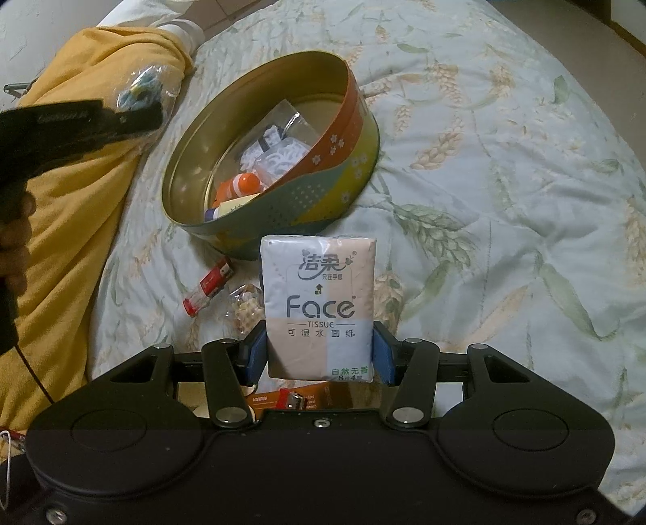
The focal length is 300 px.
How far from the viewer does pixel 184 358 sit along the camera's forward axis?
91 millimetres

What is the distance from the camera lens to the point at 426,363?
84mm

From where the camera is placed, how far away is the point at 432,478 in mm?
40

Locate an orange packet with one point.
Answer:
[319,397]

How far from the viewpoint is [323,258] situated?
11.8 centimetres

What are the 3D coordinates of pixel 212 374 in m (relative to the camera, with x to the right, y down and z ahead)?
(-0.031, 0.027, 0.078)

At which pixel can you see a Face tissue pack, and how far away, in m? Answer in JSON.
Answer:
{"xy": [318, 306], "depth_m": 0.121}

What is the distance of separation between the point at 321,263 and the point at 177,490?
9.6 centimetres

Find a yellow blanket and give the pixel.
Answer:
(81,194)

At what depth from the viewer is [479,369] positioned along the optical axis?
75 millimetres

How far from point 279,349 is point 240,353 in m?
0.025

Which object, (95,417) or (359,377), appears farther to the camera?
(359,377)

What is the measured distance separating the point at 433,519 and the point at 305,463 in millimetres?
26

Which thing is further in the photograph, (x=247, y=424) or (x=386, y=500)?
(x=247, y=424)

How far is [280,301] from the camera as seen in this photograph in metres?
0.122

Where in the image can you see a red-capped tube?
(208, 286)

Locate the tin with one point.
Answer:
[343, 161]

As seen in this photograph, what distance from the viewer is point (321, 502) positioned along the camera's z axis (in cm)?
3.7

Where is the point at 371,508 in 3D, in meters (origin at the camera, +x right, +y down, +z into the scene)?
(0.008, 0.037, 0.036)

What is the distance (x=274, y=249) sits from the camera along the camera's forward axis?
11.9 cm

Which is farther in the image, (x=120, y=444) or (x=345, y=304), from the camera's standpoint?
(x=345, y=304)

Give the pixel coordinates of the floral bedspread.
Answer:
[484, 181]

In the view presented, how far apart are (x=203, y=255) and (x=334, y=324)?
239 mm
